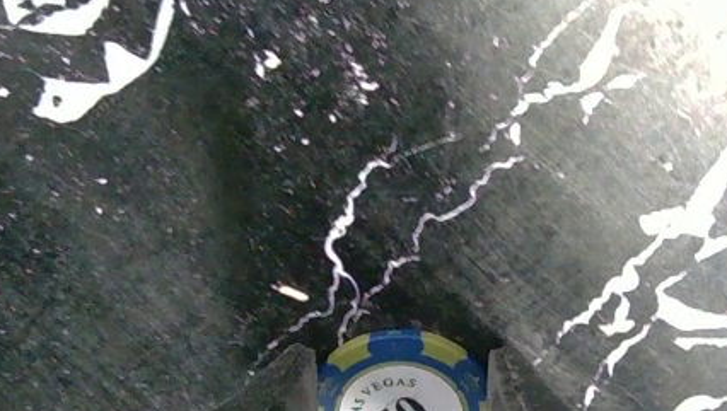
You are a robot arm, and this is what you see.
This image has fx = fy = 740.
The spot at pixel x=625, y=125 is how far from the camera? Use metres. Roughly 0.127 metres.
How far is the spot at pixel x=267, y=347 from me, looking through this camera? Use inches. Roughly 6.0 inches.
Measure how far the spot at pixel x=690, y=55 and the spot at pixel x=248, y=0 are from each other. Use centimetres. Roughly 7.4 centimetres.
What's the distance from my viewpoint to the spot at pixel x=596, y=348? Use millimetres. Roughly 144 millimetres.
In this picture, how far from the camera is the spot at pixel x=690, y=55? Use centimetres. Roughly 12.2 centimetres.
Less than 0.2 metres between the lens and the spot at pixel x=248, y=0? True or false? True.
